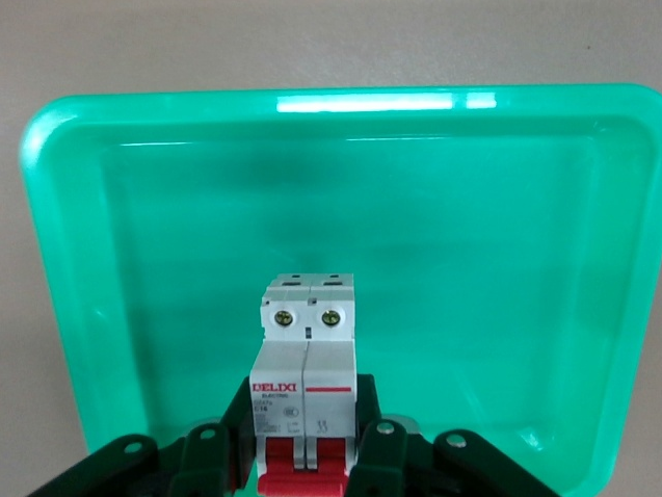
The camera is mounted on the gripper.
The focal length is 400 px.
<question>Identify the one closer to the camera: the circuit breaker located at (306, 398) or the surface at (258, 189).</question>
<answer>The circuit breaker located at (306, 398).</answer>
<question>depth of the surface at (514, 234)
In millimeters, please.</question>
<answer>236mm.</answer>
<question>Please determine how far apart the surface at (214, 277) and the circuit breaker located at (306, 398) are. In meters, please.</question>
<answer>0.131m.</answer>
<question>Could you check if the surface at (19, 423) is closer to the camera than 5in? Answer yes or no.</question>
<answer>No.</answer>
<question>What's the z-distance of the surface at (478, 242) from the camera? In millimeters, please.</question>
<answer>238mm.</answer>
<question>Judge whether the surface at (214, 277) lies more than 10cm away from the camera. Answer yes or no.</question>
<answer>Yes.</answer>
